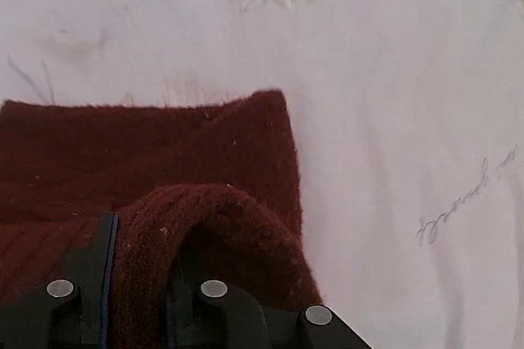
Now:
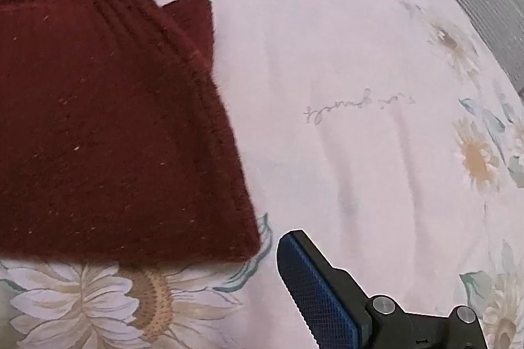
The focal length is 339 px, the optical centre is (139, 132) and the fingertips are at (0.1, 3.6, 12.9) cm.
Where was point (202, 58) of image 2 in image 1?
[292, 238]
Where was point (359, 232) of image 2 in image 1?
out of view
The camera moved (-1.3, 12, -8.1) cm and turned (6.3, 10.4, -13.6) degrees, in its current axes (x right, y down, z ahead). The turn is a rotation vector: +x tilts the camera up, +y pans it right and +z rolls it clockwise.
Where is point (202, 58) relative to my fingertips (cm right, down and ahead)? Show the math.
Same point in image 1: (292, 238)
Lens distortion: large, but it mostly cancels out here
Corrected for the turn = (292, 238) rotated by (-6.3, -10.4, 13.6) degrees = (196, 299)
Parallax in y = 299 - 58 = 241 px
Pixels from centre = 299 - 132 = 167 px
Depth = (focal length * move down - pixels from centre * move ahead) / parallax = (339 * 12 - 167 * (-8.1)) / 241 = (4068 - (-1352.7)) / 241 = 5420.7 / 241 = 22.5 cm
Right of the camera = (x - centre x) * depth / focal length = (202 - 139) * 22.5 / 339 = 4.2 cm
Down from the camera = (y - centre y) * depth / focal length = (58 - 132) * 22.5 / 339 = -4.9 cm
Offset = (right, down, depth) - fingertips = (4.2, -4.9, 22.5) - (0.1, 3.6, 12.9) = (4.1, -8.5, 9.6) cm
Is that point where the fingertips would close? no
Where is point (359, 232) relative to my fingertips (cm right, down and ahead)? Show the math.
Same point in image 1: out of view, so can't triangulate
Depth by eye ≈ 18.1 cm
Right of the camera ≈ 14.4 cm
Down from the camera ≈ 6.6 cm
Offset = (right, down, depth) - fingertips = (14.4, 6.6, 18.1) - (0.1, 3.6, 12.9) = (14.3, 3.0, 5.2) cm
Is that point where the fingertips would close? no
